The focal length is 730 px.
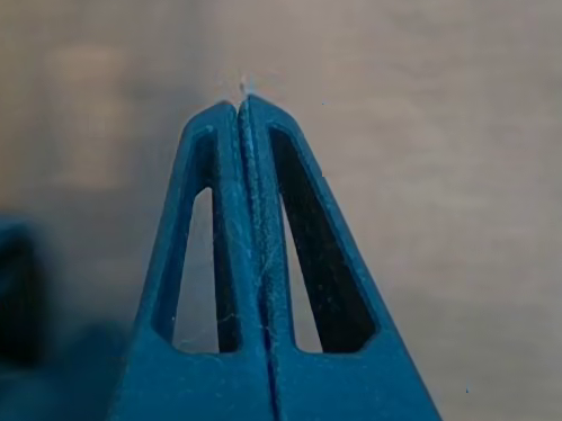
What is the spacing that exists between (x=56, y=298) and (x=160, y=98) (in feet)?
0.787

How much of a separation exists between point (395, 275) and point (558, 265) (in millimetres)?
104

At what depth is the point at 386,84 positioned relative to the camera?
45.7 cm

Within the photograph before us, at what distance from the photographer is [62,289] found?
2.075 ft

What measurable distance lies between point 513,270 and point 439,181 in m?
0.080

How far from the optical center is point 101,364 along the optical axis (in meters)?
0.559

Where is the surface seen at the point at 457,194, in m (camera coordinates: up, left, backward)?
(0.011, -0.111, -0.487)

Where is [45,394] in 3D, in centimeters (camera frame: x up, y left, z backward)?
(-11.5, 14.7, -44.6)

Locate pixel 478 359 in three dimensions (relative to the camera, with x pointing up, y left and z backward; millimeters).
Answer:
(-107, -139, -559)

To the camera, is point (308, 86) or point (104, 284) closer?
point (308, 86)

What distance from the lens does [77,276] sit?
0.618 m

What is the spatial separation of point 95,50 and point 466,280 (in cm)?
30.3

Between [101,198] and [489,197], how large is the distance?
28.5cm

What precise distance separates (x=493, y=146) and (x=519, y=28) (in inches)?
2.99

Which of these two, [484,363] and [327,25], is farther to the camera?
[484,363]

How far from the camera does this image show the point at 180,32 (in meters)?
0.469

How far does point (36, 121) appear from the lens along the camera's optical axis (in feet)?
1.765

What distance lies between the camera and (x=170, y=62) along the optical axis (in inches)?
19.05

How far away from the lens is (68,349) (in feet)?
1.807

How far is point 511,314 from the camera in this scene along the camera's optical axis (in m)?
0.529
